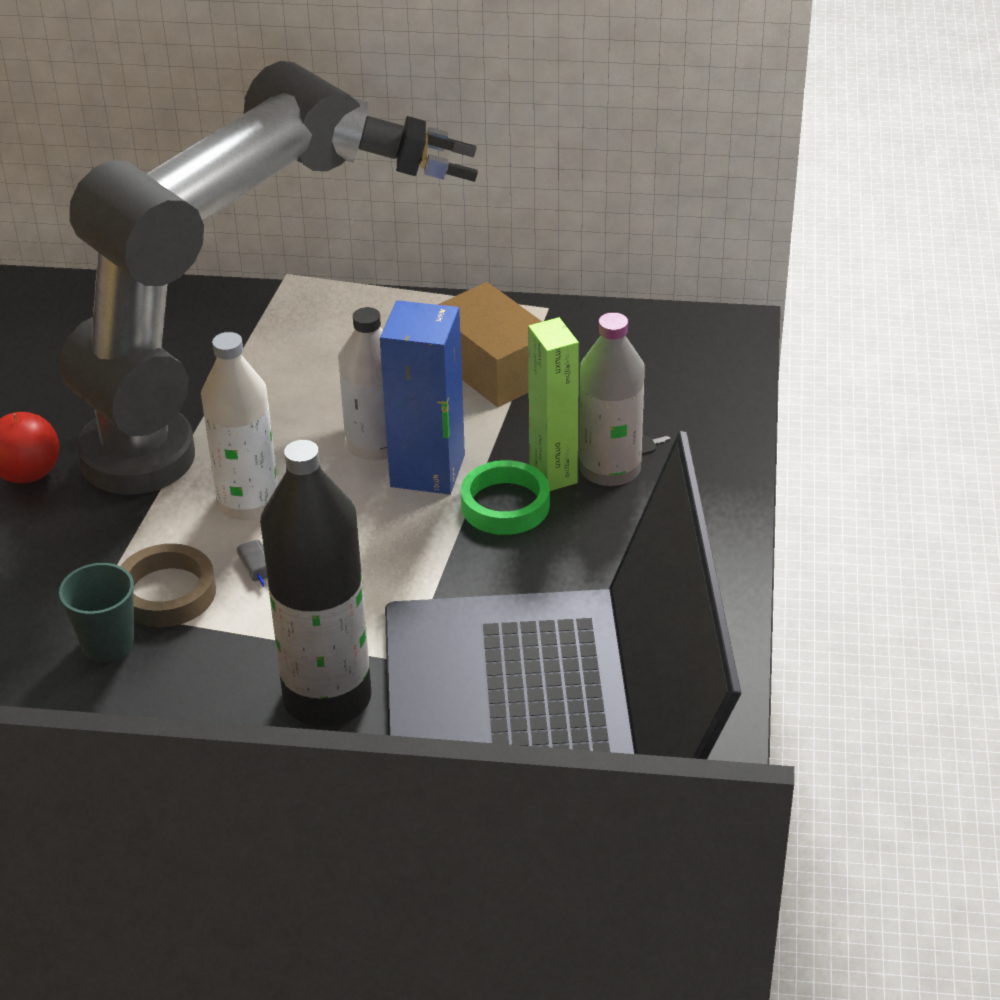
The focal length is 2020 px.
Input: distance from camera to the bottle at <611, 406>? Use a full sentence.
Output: The bottle at <611, 406> is at a depth of 2.16 m.
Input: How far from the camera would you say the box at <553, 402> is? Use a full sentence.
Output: The estimated depth of the box at <553, 402> from the camera is 2.15 m.
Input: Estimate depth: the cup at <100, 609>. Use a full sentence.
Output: In this image, the depth of the cup at <100, 609> is roughly 2.06 m.
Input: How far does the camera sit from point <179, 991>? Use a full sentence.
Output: Point <179, 991> appears at a camera distance of 1.93 m.
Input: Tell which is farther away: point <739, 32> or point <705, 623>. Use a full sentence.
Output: Depth comparison of point <739, 32> and point <705, 623>: the farther is point <739, 32>.
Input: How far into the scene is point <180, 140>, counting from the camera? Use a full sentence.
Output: Seen from the camera, point <180, 140> lies at a depth of 2.57 m.
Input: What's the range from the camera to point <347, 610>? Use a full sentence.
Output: The z-distance from the camera to point <347, 610> is 1.88 m.
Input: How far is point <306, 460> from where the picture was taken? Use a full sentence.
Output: Point <306, 460> is at a depth of 1.78 m.
